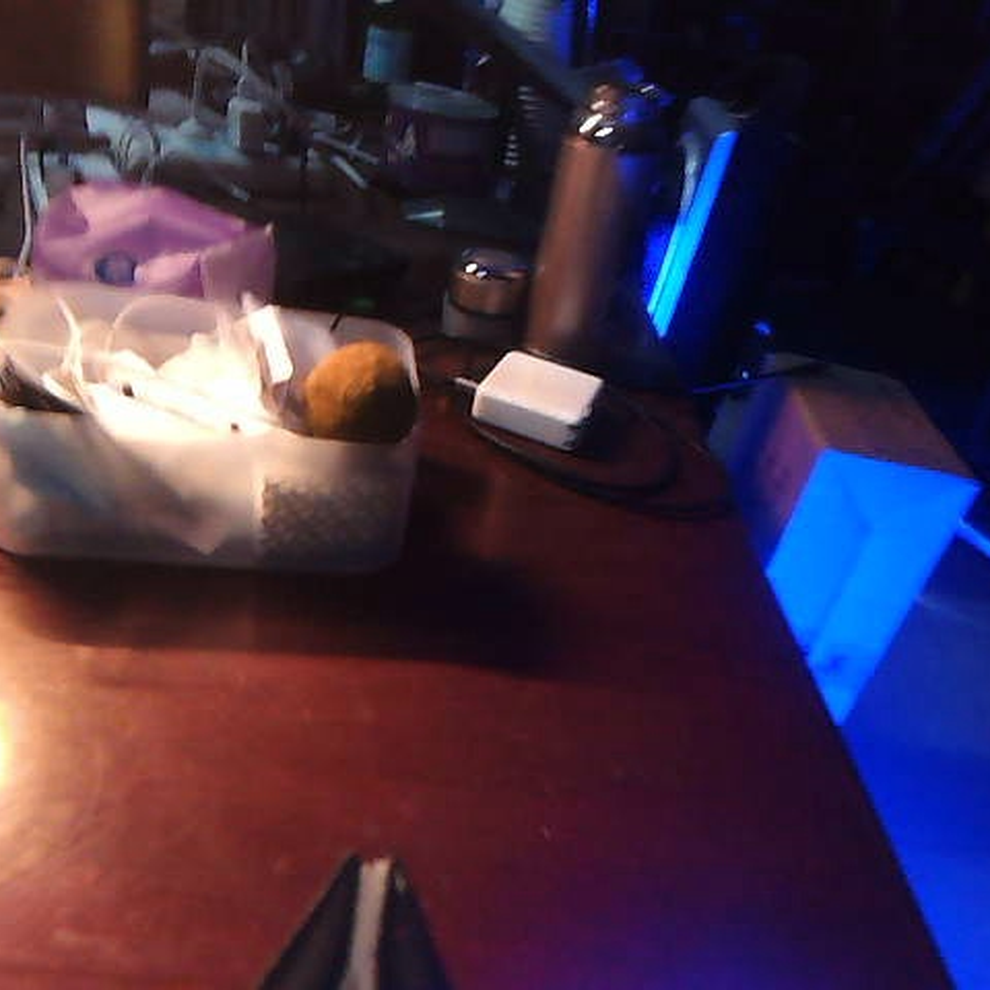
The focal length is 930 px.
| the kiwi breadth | 2 inches |
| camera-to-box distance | 19 inches |
